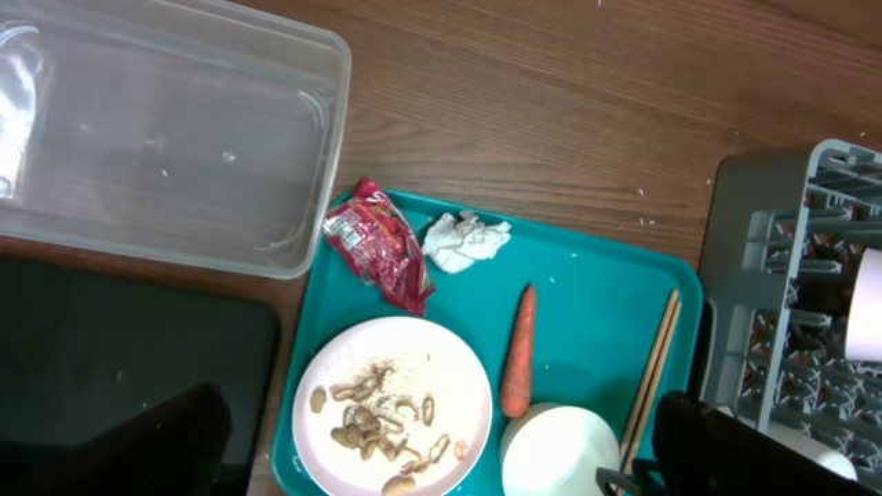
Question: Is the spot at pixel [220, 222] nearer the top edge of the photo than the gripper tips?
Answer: yes

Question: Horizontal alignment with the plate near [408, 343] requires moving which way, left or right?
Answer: left

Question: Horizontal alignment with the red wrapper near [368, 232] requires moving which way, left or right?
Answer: left

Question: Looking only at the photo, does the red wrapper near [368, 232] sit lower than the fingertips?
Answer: no

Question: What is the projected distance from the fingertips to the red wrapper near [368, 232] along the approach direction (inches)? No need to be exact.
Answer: ~12 in

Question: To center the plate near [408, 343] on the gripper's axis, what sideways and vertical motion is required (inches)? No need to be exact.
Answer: left 1 in, then down 8 in

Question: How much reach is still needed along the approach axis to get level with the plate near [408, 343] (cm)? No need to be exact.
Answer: ~27 cm

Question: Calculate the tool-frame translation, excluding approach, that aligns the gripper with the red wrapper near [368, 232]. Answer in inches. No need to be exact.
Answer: left 3 in, then down 4 in

